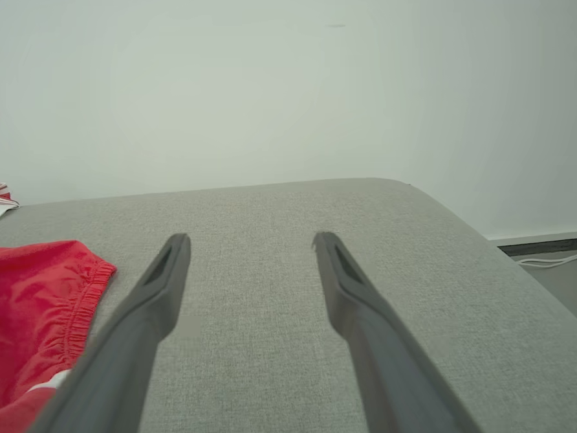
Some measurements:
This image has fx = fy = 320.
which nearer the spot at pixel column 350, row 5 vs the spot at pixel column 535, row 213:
the spot at pixel column 350, row 5
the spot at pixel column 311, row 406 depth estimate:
212 millimeters
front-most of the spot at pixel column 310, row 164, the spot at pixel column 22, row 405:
the spot at pixel column 22, row 405
